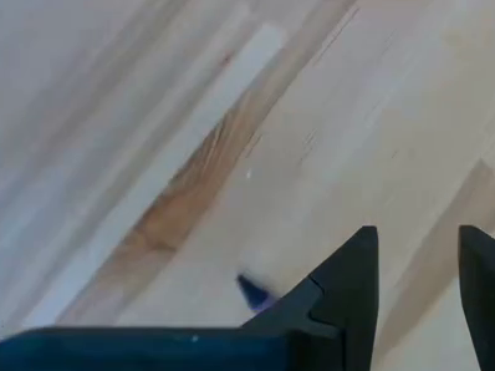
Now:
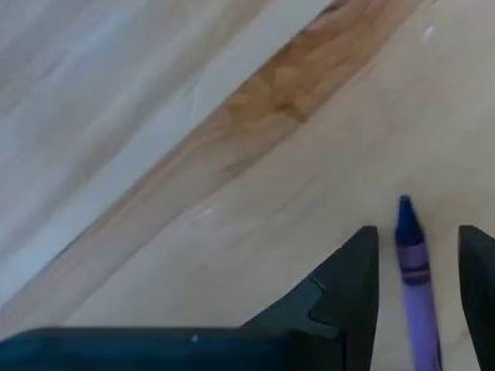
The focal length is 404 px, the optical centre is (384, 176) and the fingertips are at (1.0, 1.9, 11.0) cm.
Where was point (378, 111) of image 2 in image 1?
[227, 233]
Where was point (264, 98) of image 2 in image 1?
[141, 244]
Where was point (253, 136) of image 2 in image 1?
[136, 273]
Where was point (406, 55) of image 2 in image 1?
[237, 193]
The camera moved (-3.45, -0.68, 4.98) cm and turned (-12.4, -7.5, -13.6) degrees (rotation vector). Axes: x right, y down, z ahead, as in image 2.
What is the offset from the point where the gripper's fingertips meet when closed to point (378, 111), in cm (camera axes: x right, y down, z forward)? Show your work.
Same point in image 1: (227, 233)
Lens distortion: small
Corrected for the turn = (227, 233) rotated by (12.4, 7.5, 13.6) degrees = (286, 114)
Shift in x = 286 − 378 = -92 px
Pixels from centre = 286 − 384 = -98 px
Depth = (focal length × move right − pixels from centre × move ahead) / shift = (404 × (-3.45) − (-98) × 4.98) / (-92) = (-1393.8 − (-488.04)) / (-92) = -905.76 / (-92) = 9.8 cm
Right of the camera = (x − centre x) × depth / focal length = (378 − 384) × 9.8 / 404 = -0.1 cm
Down from the camera = (y − centre y) × depth / focal length = (111 − 176) × 9.8 / 404 = -1.6 cm
From the fingertips = (right, down, depth) − fingertips = (-0.1, -1.6, 9.8) − (1.0, 1.9, 11.0) = (-1.1, -3.5, -1.2) cm
Between the fingers? no
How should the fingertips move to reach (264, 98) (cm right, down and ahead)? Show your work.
Same point in image 1: (141, 244)
Lens distortion: small
Corrected for the turn = (141, 244) rotated by (12.4, 7.5, 13.6) degrees = (209, 106)
Shift in x = 209 − 264 = -55 px
Pixels from centre = 209 − 384 = -175 px
Depth = (focal length × move right − pixels from centre × move ahead) / shift = (404 × (-3.45) − (-175) × 4.98) / (-55) = (-1393.8 − (-871.5)) / (-55) = -522.3 / (-55) = 9.5 cm
Right of the camera = (x − centre x) × depth / focal length = (264 − 384) × 9.5 / 404 = -2.8 cm
Down from the camera = (y − centre y) × depth / focal length = (98 − 176) × 9.5 / 404 = -1.8 cm
From the fingertips = (right, down, depth) − fingertips = (-2.8, -1.8, 9.5) − (1.0, 1.9, 11.0) = (-3.8, -3.7, -1.5) cm
Between the fingers? no
